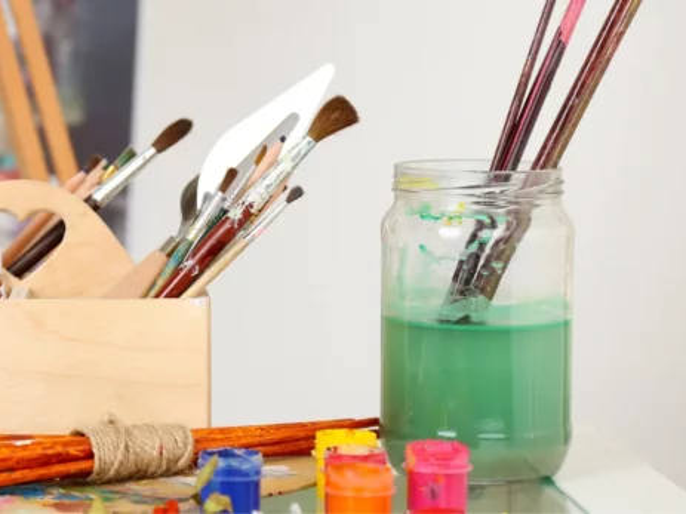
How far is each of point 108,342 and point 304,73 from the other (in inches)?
40.0

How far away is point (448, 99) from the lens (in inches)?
70.7

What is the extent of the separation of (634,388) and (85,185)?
1.00m

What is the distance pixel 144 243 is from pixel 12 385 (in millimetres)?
1022

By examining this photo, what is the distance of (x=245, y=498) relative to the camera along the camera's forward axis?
0.70 meters

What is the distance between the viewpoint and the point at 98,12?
1813 millimetres

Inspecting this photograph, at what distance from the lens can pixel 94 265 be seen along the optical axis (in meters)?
0.94

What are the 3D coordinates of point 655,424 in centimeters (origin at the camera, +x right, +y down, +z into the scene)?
(40, 21, 180)

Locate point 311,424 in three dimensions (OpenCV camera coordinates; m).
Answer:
(-0.02, 0.11, 0.92)

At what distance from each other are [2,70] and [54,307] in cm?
62

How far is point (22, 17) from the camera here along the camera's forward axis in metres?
1.42

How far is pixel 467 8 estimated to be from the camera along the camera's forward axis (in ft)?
5.83

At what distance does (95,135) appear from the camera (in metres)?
1.83

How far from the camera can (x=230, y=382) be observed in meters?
1.92

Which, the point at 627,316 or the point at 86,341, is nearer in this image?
the point at 86,341

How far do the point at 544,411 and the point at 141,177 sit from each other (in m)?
1.13

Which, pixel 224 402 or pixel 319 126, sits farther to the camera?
pixel 224 402

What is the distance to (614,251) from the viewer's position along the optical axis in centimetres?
179

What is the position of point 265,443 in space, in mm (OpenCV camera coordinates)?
(-49, 118, 875)

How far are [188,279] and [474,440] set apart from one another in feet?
0.67

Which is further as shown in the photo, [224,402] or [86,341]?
[224,402]
